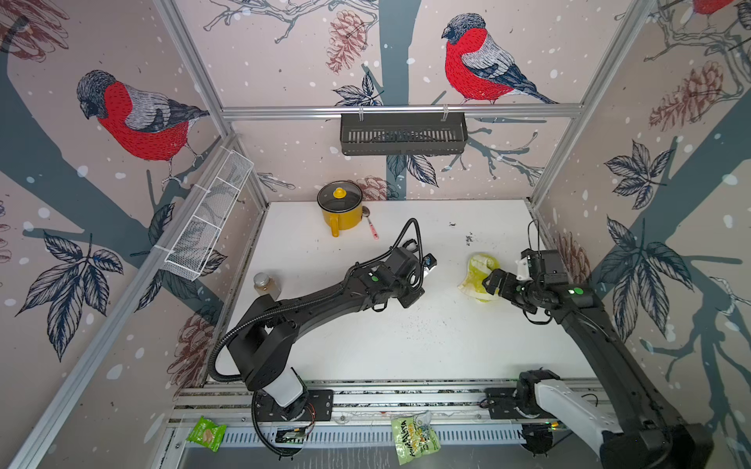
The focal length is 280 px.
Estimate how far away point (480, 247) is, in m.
1.081
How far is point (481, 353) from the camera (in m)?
0.840
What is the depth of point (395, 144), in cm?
106.3
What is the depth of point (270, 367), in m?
0.437
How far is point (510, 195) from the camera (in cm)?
126.4
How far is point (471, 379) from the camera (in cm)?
80.1
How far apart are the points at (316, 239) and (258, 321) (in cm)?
66.4
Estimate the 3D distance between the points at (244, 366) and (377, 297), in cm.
26.5
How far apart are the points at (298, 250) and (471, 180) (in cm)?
76.0
